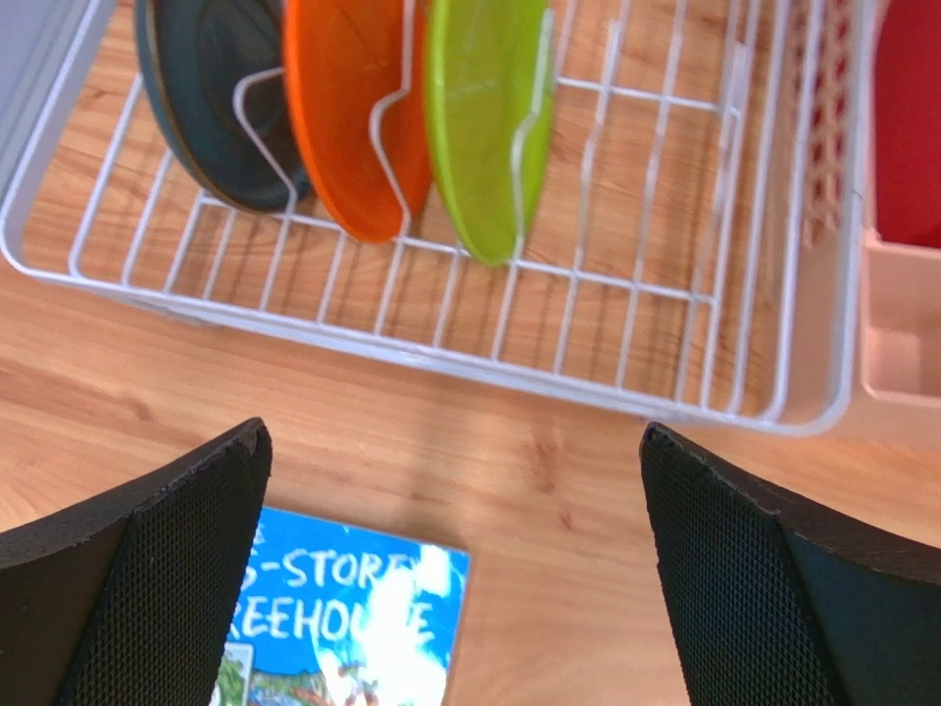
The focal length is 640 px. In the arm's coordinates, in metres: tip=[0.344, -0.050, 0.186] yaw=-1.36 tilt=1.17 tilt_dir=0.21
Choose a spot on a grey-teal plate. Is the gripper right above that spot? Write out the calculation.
Grey-teal plate: at (208, 104)
Spot straight below the gripper: (458, 498)
Offset right in the image: about -0.105 m
Offset up in the image: about 0.151 m
Image right, in the arm's axes = (cos(yaw), sin(yaw)) = (cos(-1.36), sin(-1.36)) = (0.209, -0.978)
Image up, in the arm's axes = (-sin(yaw), cos(yaw)) = (0.978, 0.209)
Move = offset right * image right + offset up * image up = -0.105 * (0.209, -0.978) + 0.151 * (0.978, 0.209) = (0.126, 0.134) m
Target = tip + move = (0.344, -0.050) + (0.126, 0.134) = (0.470, 0.084) m
Length of the move = sqrt(0.126^2 + 0.134^2) = 0.184 m
Lined up (within 0.02 m)? 0.184 >= 0.02, so no
